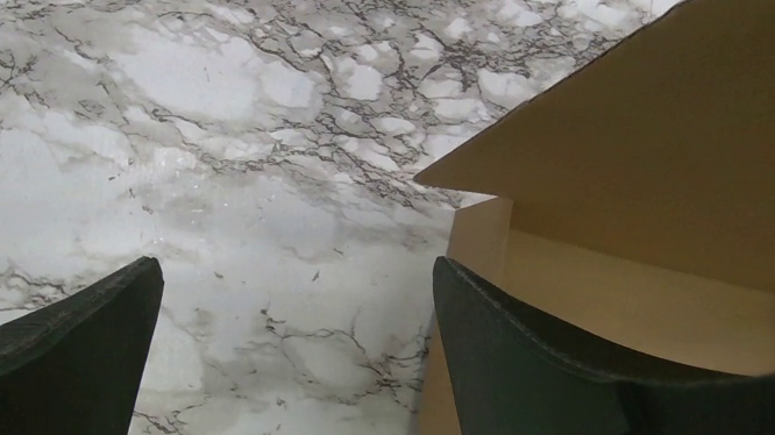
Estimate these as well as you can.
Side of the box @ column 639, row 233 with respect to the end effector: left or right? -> right
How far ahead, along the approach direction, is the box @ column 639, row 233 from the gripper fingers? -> That'd be 6 cm.
